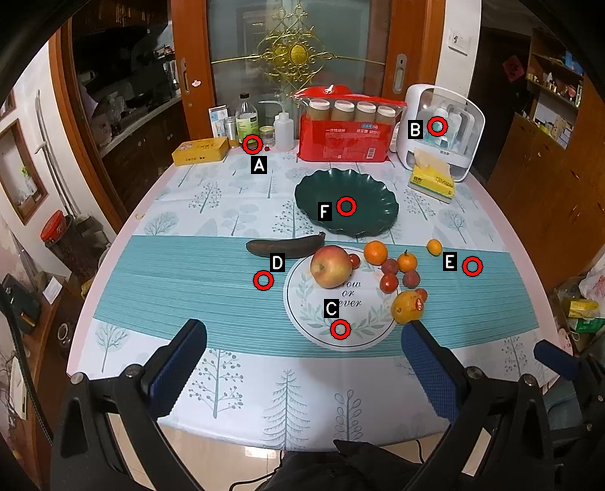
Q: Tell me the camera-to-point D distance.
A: around 39.6 cm
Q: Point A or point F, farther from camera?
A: point A
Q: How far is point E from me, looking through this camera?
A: around 41.9 cm
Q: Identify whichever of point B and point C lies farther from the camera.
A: point B
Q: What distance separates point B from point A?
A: around 62.6 cm
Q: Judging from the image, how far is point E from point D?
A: around 44.9 cm
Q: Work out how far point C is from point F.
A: around 28.9 cm
